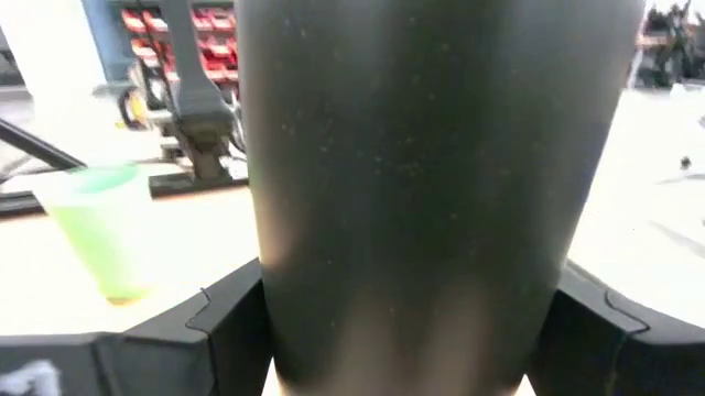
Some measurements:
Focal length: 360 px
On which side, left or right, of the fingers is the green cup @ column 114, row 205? Should be left.
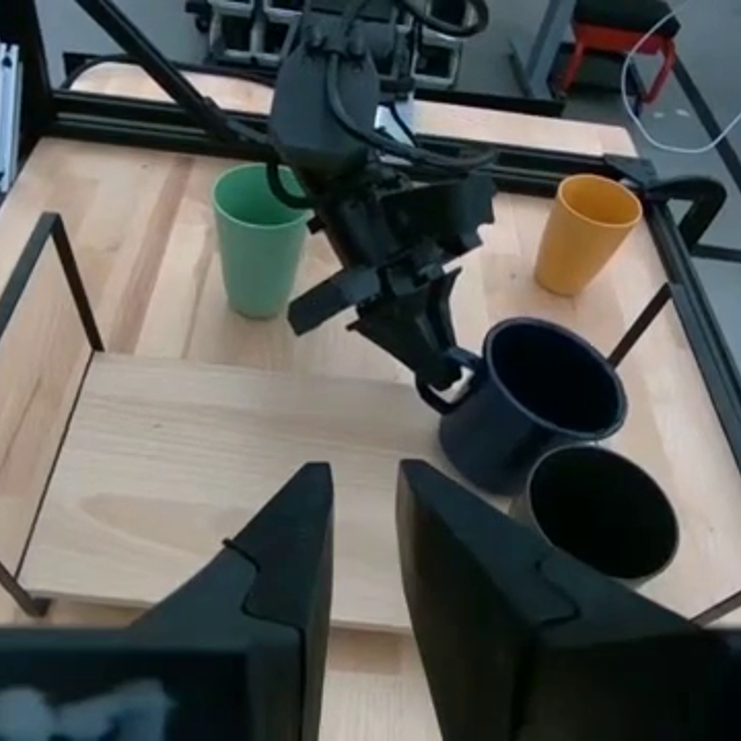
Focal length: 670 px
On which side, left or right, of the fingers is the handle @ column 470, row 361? Should be right.
